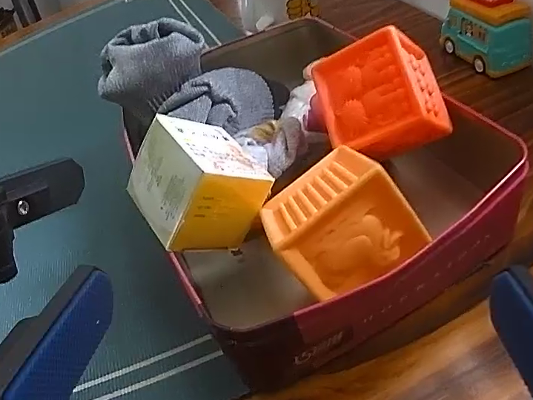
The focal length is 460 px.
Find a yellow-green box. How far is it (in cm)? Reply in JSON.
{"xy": [192, 184], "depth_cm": 18.7}
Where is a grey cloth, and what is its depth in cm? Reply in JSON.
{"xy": [162, 68], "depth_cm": 26.2}
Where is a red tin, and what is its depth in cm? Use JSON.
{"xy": [459, 247], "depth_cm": 19.5}
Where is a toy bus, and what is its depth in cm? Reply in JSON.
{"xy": [488, 33], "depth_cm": 35.7}
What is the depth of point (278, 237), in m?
0.183
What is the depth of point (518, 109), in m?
0.335
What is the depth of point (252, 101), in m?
0.300
